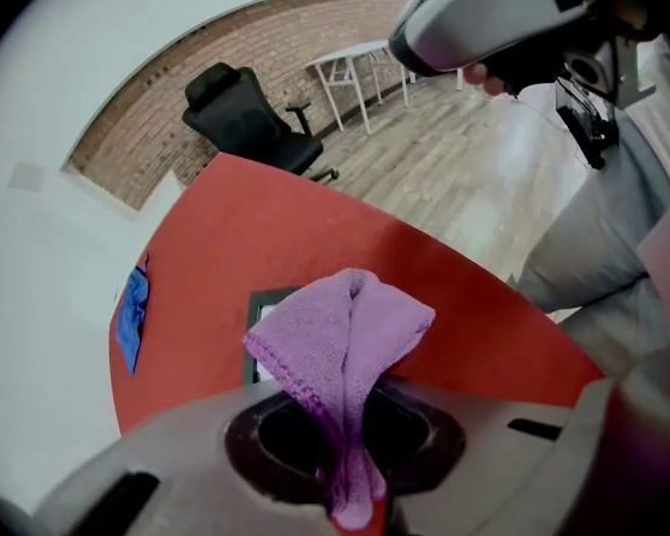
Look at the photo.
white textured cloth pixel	white textured cloth not found
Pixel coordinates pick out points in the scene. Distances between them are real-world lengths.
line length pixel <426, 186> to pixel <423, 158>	33.6 cm
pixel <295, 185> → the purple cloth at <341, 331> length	23.2 cm
